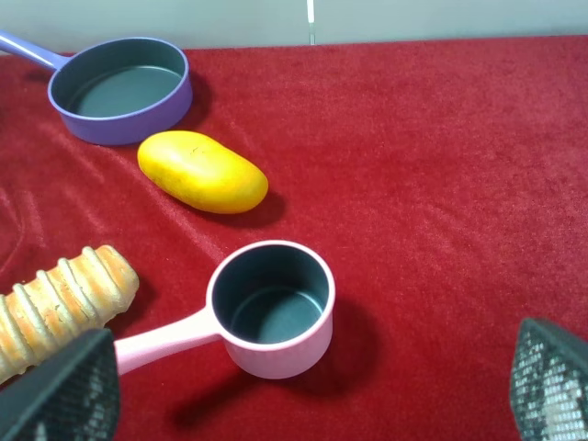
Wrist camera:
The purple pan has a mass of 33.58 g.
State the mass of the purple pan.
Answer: 33.58 g
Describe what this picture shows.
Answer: Two toy pans, a smooth yellow oval object and a ribbed bread-like item lie on a red cloth, with dark gripper tips at the lower edges.
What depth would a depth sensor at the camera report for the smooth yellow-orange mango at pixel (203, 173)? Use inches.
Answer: about 18.2 inches
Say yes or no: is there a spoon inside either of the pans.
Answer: No, both are empty.
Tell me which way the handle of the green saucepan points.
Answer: The saucepan is pink, not green; its handle points left.
